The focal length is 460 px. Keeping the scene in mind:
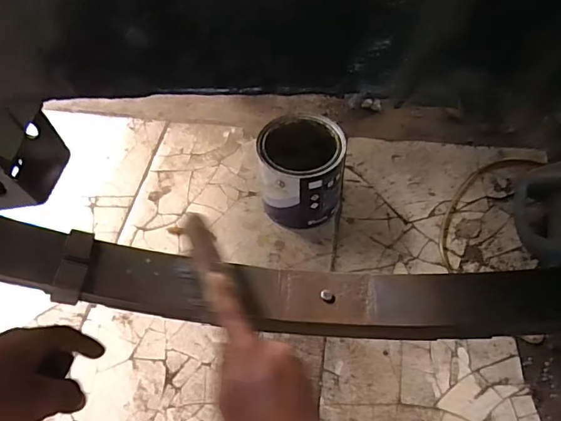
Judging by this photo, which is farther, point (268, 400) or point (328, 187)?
point (328, 187)

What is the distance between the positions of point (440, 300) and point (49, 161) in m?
0.406

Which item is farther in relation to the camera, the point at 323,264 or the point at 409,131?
the point at 409,131

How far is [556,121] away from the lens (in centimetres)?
87.9

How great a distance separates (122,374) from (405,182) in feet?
1.950

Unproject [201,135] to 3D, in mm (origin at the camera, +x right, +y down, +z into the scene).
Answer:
(-166, -159, 972)

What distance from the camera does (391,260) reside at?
0.794 m

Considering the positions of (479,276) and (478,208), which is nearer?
(479,276)

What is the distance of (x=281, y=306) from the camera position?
1.623ft

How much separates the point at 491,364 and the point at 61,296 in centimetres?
60.5

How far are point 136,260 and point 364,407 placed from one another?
15.87 inches

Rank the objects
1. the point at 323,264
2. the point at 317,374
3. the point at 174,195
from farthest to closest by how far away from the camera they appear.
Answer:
the point at 174,195 > the point at 323,264 > the point at 317,374

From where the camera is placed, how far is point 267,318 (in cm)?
48.2

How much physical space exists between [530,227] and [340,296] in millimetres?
461

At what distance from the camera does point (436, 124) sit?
942 millimetres

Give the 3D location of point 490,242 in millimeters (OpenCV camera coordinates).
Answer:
(367, 56, 804)

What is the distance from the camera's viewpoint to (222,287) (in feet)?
1.475

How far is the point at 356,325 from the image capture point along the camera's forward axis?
494 mm

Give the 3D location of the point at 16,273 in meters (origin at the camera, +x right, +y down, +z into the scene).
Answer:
(-0.257, 0.061, 0.449)

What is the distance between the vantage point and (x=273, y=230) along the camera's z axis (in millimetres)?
840

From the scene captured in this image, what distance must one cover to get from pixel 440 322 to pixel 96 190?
678mm

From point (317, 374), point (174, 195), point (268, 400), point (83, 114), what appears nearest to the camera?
point (268, 400)

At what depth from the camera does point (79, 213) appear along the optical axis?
33.77 inches
